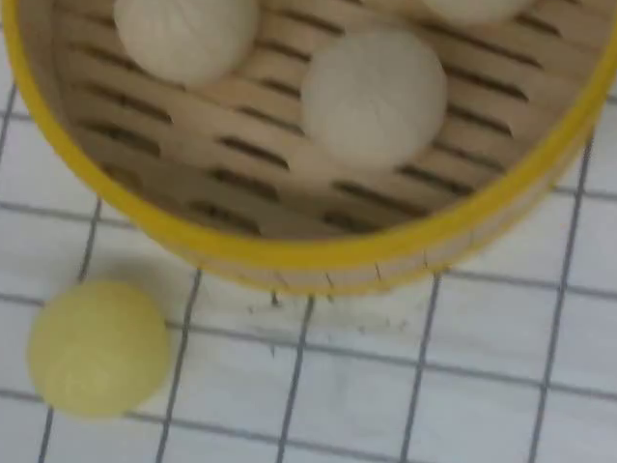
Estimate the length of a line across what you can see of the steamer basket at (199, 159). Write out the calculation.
Actual size ≈ 18.1 cm
Edge pixels: (51, 142), (583, 142)
Apparent size = 583 - 51 = 532 px
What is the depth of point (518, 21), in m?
0.314
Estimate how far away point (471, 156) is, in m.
0.309
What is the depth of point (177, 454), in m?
0.350
